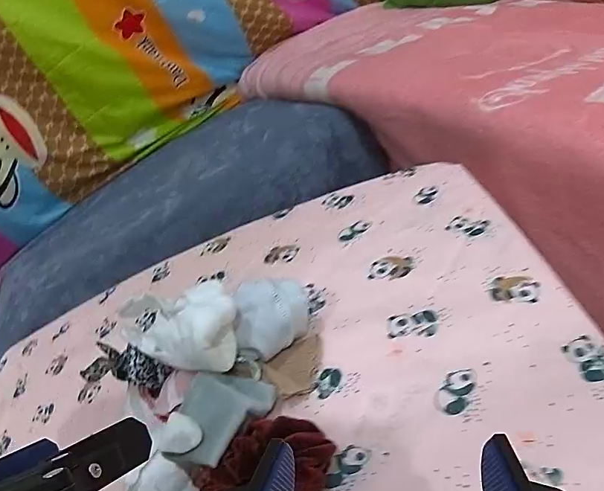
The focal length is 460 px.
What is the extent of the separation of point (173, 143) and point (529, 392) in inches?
36.06

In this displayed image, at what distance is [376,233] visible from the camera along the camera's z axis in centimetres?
40.6

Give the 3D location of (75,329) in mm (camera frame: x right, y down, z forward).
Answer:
(-275, 85, 502)

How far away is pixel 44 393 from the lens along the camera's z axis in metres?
0.429

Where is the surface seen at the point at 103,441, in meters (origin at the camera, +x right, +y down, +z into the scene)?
(-0.077, 0.068, 0.150)

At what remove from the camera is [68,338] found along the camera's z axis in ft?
1.622

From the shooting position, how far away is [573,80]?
17.33 inches

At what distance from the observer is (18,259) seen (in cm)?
83.9

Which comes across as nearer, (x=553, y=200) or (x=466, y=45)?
(x=553, y=200)

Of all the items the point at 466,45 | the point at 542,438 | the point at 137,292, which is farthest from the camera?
the point at 466,45

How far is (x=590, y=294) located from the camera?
40.7cm

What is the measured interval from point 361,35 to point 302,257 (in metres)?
0.683

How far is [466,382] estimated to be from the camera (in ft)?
0.825

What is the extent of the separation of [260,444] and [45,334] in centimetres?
42.7

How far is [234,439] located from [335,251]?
0.656 feet

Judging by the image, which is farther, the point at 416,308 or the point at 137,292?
the point at 137,292

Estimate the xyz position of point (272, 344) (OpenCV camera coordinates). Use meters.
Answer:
(-0.020, 0.065, 0.305)

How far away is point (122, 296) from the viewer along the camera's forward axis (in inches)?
19.94

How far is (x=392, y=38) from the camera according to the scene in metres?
0.810

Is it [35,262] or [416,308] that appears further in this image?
[35,262]

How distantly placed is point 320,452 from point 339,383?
64 mm

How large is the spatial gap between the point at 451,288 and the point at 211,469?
204 millimetres

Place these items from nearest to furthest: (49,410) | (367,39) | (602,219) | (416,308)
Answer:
(416,308), (602,219), (49,410), (367,39)
